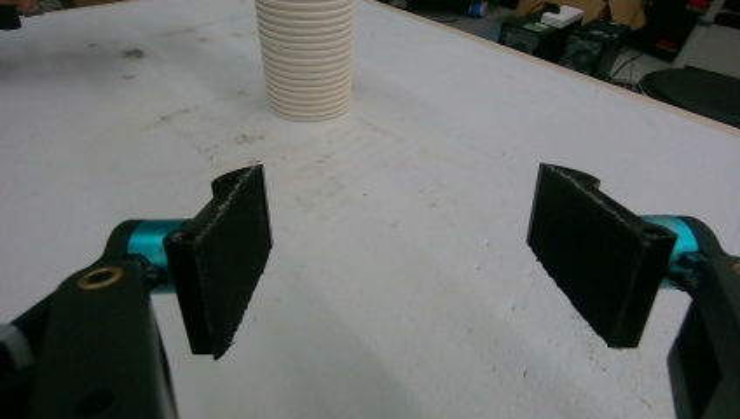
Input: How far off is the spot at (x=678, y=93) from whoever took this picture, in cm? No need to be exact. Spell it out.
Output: Ninety centimetres.
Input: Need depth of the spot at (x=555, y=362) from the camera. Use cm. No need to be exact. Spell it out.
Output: Seventeen centimetres.
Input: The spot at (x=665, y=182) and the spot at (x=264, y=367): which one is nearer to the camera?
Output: The spot at (x=264, y=367).
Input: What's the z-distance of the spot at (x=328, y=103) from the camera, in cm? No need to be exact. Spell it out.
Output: Thirty centimetres.
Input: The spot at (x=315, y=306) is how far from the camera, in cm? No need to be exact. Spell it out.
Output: Eighteen centimetres.
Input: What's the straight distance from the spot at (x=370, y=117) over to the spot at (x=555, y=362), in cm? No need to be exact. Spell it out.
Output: Twenty-two centimetres.
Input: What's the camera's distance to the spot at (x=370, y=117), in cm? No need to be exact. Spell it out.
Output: Thirty-two centimetres.
